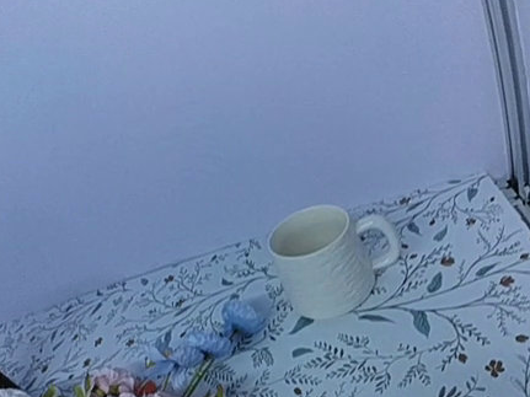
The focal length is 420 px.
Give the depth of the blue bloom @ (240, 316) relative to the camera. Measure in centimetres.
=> 43.6 cm
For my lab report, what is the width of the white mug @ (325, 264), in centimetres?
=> 12.9 cm
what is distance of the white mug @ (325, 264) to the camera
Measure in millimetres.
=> 399 mm
